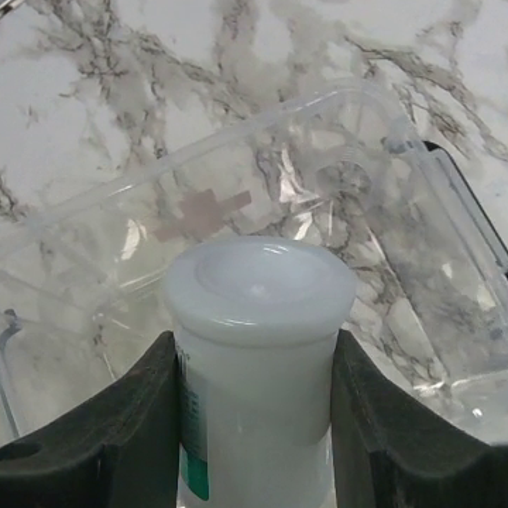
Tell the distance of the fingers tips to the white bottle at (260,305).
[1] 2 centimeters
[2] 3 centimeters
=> 2
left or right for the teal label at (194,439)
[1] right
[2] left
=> 2
